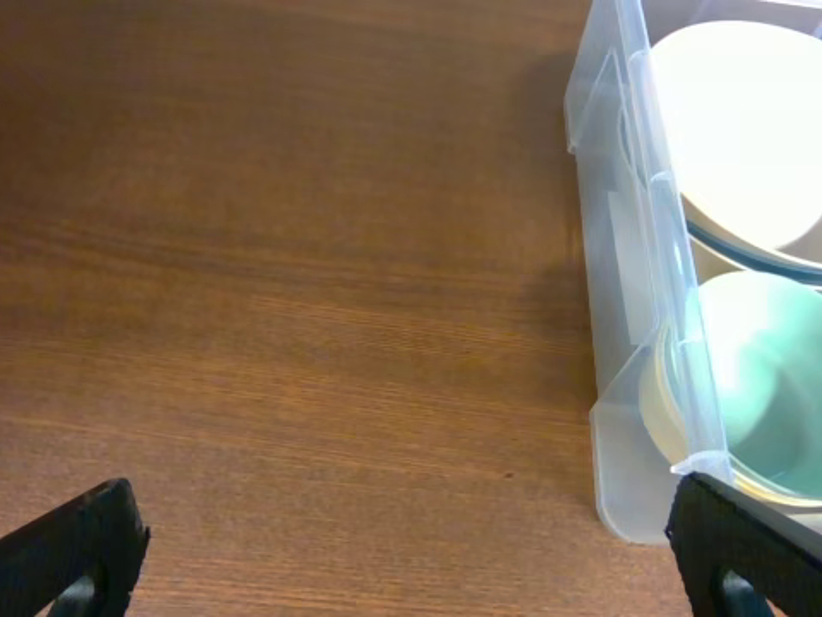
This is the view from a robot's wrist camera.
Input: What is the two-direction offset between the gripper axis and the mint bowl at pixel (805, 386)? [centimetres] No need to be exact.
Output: right by 22 cm, down by 10 cm
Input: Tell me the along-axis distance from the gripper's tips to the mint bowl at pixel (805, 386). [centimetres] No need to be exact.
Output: 19 cm
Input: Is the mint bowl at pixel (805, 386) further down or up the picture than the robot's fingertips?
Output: up
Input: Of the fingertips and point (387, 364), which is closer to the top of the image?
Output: point (387, 364)
